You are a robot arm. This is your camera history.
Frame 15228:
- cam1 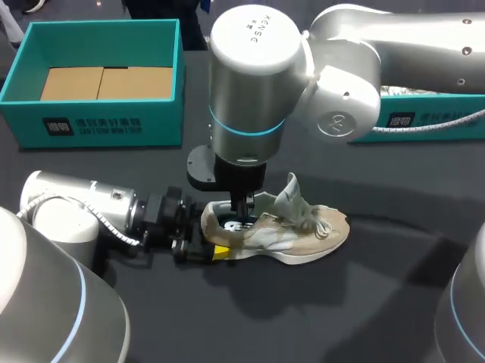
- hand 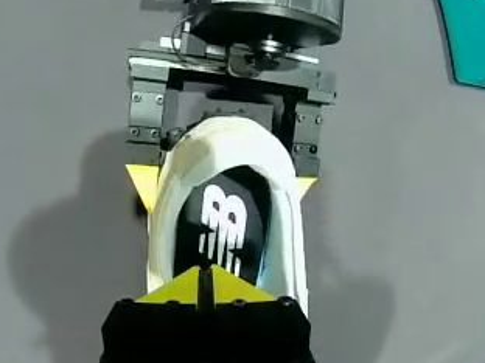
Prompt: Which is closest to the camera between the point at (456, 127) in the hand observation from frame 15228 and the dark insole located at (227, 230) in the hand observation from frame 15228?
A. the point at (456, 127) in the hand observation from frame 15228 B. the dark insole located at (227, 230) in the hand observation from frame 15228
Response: B

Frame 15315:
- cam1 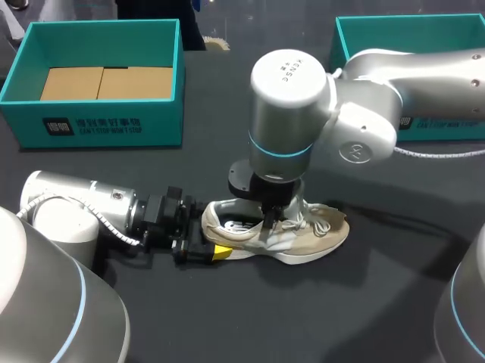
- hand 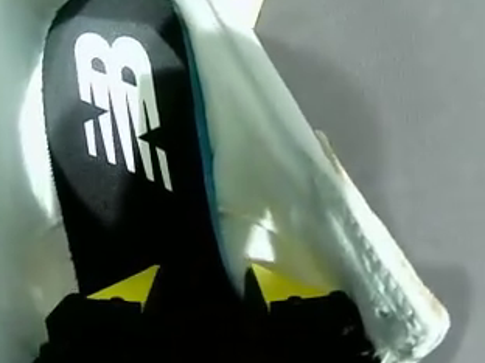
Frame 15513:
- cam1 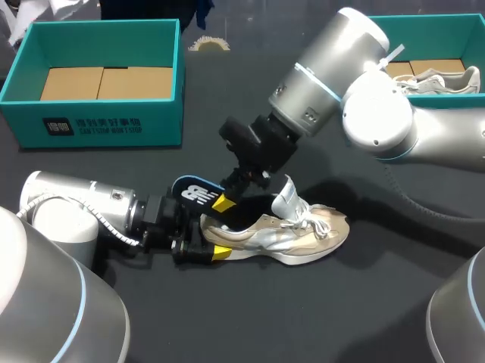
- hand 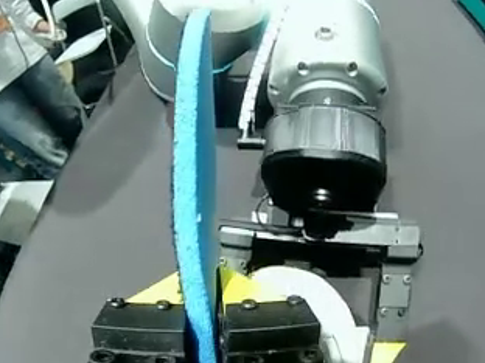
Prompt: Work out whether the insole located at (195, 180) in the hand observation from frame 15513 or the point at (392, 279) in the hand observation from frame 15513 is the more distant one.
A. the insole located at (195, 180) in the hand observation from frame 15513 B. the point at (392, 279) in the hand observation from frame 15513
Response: B

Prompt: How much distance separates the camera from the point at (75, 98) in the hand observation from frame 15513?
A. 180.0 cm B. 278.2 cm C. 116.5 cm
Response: C

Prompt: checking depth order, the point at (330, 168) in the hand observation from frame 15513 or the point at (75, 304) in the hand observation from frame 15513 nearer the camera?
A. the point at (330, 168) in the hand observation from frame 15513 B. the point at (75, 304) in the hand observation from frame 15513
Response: A

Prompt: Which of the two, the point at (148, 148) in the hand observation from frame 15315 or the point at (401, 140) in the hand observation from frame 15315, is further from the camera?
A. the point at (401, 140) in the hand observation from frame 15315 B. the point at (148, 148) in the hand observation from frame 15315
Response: A

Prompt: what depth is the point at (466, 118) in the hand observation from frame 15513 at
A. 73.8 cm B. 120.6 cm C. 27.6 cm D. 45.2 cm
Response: C

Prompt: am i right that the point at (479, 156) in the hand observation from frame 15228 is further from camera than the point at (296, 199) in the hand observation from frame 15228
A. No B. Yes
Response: B

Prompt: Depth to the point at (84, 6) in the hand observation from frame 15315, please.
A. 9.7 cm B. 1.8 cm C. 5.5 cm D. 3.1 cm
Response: A

